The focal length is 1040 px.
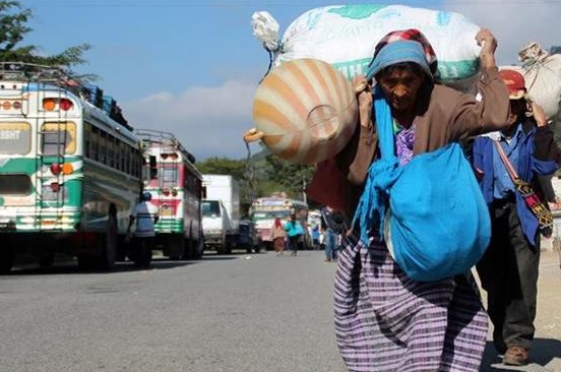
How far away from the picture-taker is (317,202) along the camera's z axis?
542cm

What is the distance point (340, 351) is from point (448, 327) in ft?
1.84

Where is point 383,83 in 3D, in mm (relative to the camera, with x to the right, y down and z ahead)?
(495, -490, 4977)

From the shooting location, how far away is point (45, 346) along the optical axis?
27.4ft

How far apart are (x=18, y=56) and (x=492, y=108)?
28.5m

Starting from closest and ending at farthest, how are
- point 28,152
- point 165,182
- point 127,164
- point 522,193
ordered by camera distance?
1. point 522,193
2. point 28,152
3. point 127,164
4. point 165,182

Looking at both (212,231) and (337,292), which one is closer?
(337,292)

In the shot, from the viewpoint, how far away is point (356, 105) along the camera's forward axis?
193 inches

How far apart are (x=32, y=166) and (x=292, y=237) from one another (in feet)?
74.5

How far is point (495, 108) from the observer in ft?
15.9

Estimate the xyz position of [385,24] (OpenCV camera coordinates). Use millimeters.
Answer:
(570, -873, 5624)

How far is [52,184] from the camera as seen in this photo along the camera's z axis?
1876cm

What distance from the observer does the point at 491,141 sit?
7262 mm

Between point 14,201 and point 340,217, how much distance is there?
1419 cm

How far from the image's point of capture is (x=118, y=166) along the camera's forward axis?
23.0m

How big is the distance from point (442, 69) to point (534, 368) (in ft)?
8.66

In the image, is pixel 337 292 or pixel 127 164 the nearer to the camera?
pixel 337 292

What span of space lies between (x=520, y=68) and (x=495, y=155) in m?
0.76

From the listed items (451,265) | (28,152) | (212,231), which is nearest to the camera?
(451,265)

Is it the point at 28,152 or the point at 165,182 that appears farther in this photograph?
the point at 165,182

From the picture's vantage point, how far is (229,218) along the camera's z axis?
4539 centimetres

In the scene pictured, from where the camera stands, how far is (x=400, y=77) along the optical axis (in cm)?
491

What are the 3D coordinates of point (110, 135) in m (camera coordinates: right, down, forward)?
(-3.60, -1.06, 21.97)
